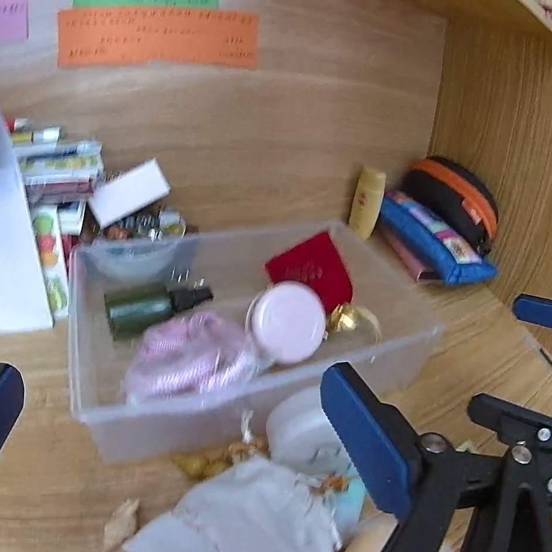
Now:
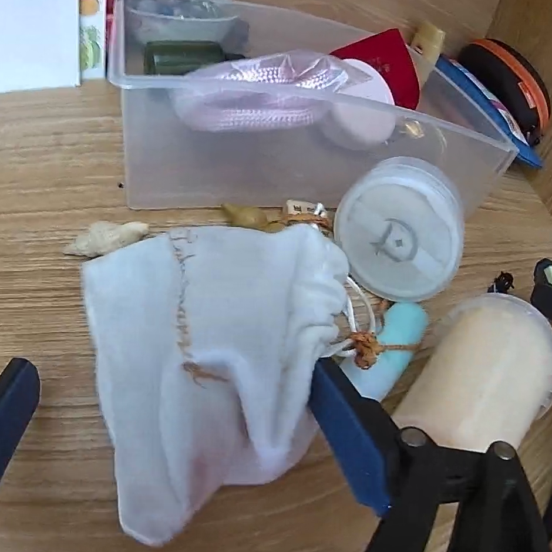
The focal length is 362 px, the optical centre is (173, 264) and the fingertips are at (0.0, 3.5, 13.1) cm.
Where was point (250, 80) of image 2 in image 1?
[181, 380]
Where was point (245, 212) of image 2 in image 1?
[190, 460]
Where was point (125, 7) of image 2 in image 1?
[80, 260]
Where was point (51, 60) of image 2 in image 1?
[26, 308]
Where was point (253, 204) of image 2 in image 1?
[198, 448]
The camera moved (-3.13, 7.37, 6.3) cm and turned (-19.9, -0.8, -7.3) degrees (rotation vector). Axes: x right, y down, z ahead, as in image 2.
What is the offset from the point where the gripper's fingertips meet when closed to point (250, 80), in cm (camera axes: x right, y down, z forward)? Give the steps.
Match in image 1: (181, 380)
Lens distortion: too large to triangulate
Estimated depth ≈ 13.6 cm
Right of the camera ≈ 3.3 cm
Down from the camera ≈ -7.8 cm
Offset = (right, down, depth) - fingertips = (3.3, -7.8, 13.6) - (0.0, 3.5, 13.1) = (3.3, -11.3, 0.5) cm
Between the fingers? no
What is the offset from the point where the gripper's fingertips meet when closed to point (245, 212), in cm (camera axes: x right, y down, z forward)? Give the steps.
Match in image 1: (190, 460)
Lens distortion: too large to triangulate
Estimated depth ≈ 17.3 cm
Right of the camera = (x - centre x) · depth / focal length = (245 - 173) · 17.3 / 362 = 3.4 cm
Down from the camera = (y - centre y) · depth / focal length = (212 - 264) · 17.3 / 362 = -2.5 cm
Offset = (right, down, depth) - fingertips = (3.4, -2.5, 17.3) - (0.0, 3.5, 13.1) = (3.4, -6.0, 4.2) cm
Between the fingers? no
